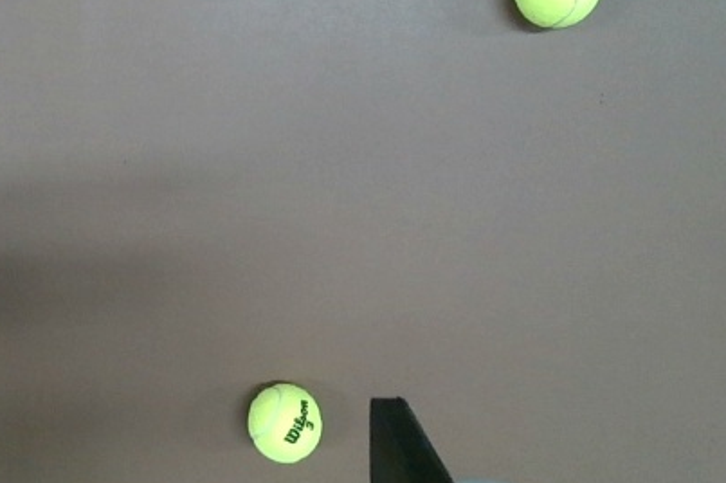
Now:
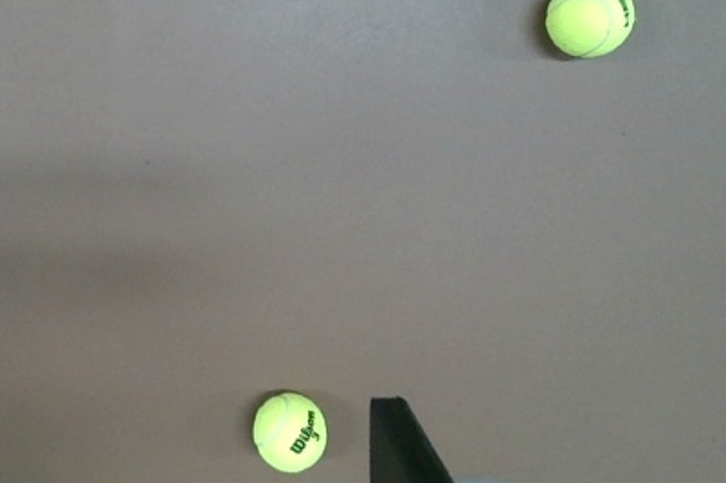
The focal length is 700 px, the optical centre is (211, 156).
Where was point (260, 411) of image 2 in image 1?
[254, 403]
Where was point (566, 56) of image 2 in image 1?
[537, 28]
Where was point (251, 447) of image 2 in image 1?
[246, 440]
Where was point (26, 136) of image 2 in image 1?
[2, 143]
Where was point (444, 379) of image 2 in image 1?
[436, 360]
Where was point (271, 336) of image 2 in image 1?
[260, 327]
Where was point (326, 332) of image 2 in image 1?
[315, 320]
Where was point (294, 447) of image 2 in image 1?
[289, 438]
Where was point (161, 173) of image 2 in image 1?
[139, 172]
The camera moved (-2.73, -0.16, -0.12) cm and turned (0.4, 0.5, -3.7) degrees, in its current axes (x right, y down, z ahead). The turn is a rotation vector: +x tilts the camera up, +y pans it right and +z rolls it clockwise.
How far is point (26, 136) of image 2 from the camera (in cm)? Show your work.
In image 1: (2, 143)
Lens distortion: small
With the camera's turn undone = (2, 143) rotated by (-0.4, -0.5, 3.7) degrees = (-4, 134)
Disparity in x = -4 − 26 = -30 px
Pixels from centre = -4 − 211 = -215 px
Depth = (focal length × move right − pixels from centre × move ahead) / disparity = (700 × (-2.73) − (-215) × (-0.12)) / (-30) = (-1911 − 25.8) / (-30) = -1936.8 / (-30) = 64.6 cm
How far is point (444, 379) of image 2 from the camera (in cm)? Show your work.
In image 1: (436, 360)
Lens distortion: small
With the camera's turn undone = (436, 360) rotated by (-0.4, -0.5, 3.7) degrees = (416, 379)
Disparity in x = 416 − 444 = -28 px
Pixels from centre = 416 − 211 = 205 px
Depth = (focal length × move right − pixels from centre × move ahead) / disparity = (700 × (-2.73) − 205 × (-0.12)) / (-28) = (-1911 − (-24.6)) / (-28) = -1886.4 / (-28) = 67.4 cm
